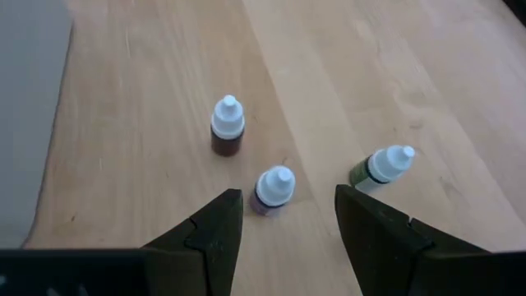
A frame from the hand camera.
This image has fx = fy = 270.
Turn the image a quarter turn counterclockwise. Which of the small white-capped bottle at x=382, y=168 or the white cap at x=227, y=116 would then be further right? The small white-capped bottle
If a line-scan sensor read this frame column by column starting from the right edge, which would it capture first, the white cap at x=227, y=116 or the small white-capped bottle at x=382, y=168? The small white-capped bottle
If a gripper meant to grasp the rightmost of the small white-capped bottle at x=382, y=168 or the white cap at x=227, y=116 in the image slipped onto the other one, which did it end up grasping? The white cap
